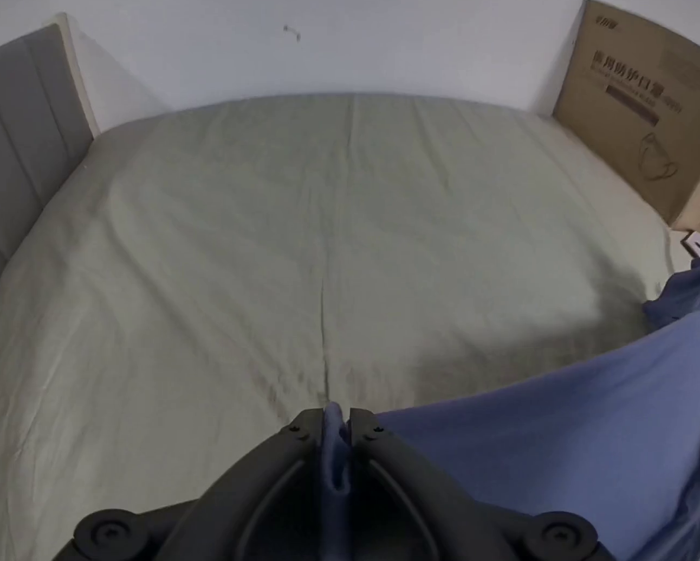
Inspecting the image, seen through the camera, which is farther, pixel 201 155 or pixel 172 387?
pixel 201 155

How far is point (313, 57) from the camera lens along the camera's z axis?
65.2cm

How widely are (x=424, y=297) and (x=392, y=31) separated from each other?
2.402 feet

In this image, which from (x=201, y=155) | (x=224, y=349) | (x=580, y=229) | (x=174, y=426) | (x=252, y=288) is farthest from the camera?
(x=201, y=155)

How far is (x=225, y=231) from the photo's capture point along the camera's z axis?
1.169 ft

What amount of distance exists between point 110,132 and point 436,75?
91.8 centimetres

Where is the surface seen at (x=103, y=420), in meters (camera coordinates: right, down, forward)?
(-0.222, 0.128, 0.200)

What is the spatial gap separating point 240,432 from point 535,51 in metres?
1.185

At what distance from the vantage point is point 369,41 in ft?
2.097

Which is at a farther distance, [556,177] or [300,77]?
[300,77]

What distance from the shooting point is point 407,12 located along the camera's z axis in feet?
1.918

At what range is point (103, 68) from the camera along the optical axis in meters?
0.499

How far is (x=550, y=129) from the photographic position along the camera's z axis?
0.750 metres

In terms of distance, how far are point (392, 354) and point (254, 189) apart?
0.298m

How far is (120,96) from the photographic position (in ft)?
1.894

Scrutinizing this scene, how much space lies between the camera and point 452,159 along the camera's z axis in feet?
1.685

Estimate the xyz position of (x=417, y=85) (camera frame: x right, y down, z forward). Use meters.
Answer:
(0.199, -0.553, 0.755)

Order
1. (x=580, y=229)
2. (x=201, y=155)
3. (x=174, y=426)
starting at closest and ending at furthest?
(x=174, y=426) → (x=580, y=229) → (x=201, y=155)

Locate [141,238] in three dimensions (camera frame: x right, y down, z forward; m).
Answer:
(-0.272, -0.055, 0.341)

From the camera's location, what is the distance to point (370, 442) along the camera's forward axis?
0.083 m

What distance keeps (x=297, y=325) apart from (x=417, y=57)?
0.804 meters

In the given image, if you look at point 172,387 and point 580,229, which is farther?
point 580,229

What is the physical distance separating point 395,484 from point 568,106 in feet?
4.057
